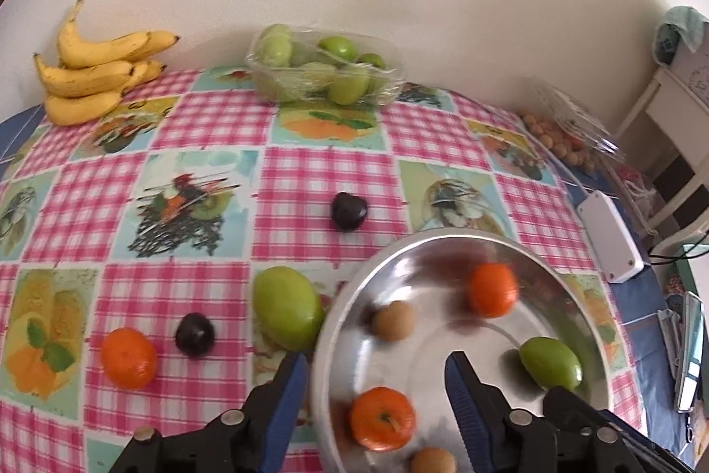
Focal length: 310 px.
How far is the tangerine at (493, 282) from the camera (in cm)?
22.5
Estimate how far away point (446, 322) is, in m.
0.219
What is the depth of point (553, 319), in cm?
23.4
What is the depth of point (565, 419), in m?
0.117
